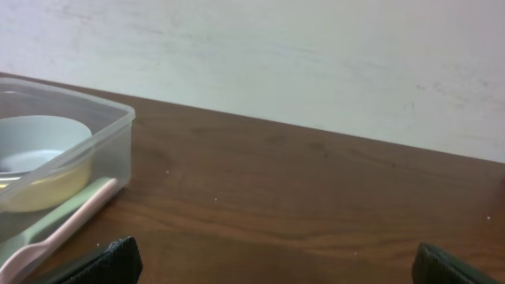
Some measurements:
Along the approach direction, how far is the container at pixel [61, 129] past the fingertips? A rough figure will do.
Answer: Around 24 cm.
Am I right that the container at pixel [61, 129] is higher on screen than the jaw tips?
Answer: Yes.
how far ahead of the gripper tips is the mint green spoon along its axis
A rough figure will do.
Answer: Around 14 cm.
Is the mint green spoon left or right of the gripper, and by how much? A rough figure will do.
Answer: 21 cm to the left.
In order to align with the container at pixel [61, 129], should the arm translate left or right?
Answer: Left.
